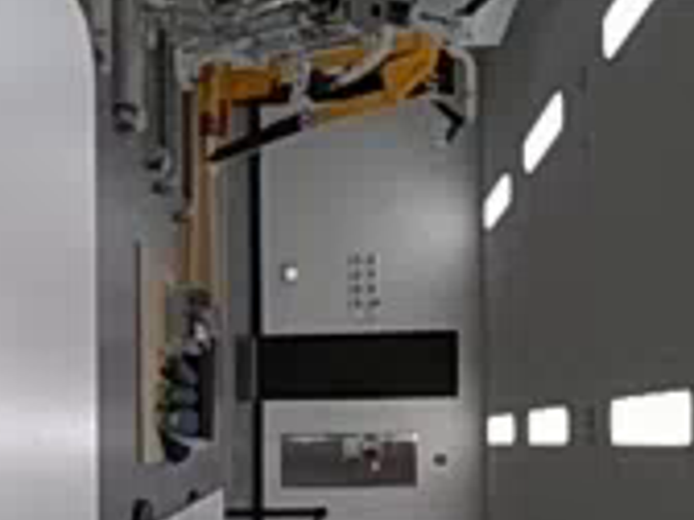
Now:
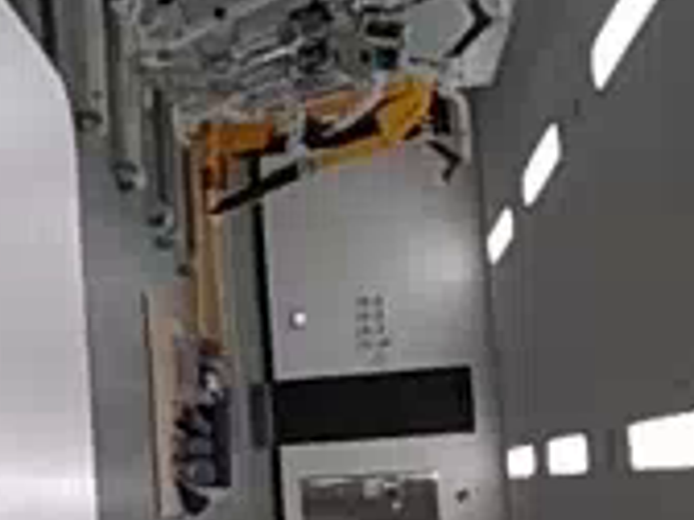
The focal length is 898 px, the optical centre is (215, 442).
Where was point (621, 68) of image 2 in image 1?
[632, 38]
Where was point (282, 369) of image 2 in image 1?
[270, 323]
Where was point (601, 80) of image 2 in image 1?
[610, 49]
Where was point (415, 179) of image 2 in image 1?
[416, 138]
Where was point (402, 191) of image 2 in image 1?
[403, 149]
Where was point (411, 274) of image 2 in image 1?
[405, 234]
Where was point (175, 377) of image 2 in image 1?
[163, 325]
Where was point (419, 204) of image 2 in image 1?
[418, 163]
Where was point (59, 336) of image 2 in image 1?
[70, 280]
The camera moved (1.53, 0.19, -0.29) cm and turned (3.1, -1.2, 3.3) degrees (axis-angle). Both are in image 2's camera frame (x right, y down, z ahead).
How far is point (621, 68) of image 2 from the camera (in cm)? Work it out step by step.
In image 1: (632, 38)
Lens distortion: small
With the camera's turn undone = (632, 38) rotated by (-3.1, 1.2, -3.3) degrees = (623, 68)
Shift in x = 623 - 621 = 2 px, too small to triangulate
Depth ≈ 570.1 cm
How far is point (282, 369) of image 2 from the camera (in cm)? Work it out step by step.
In image 1: (270, 323)
Lens distortion: small
With the camera's turn undone = (270, 323) rotated by (-3.1, 1.2, -3.3) degrees = (283, 368)
Shift in x = 283 - 282 = 1 px, too small to triangulate
Depth ≈ 1062.7 cm
